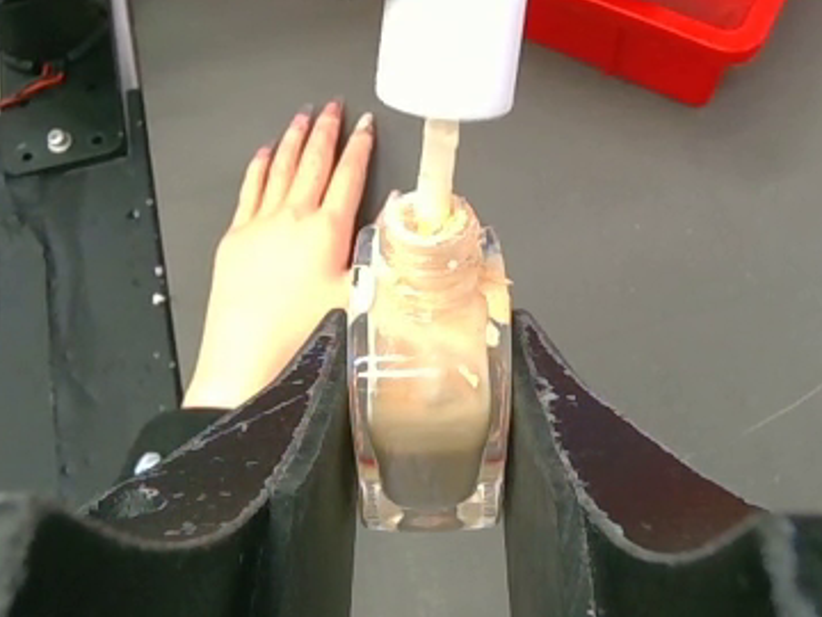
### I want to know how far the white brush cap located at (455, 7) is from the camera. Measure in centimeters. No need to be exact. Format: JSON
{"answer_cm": 9}

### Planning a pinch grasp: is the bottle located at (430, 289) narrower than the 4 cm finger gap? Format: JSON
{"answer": true}

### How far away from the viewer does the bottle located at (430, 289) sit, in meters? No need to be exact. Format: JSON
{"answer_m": 0.11}

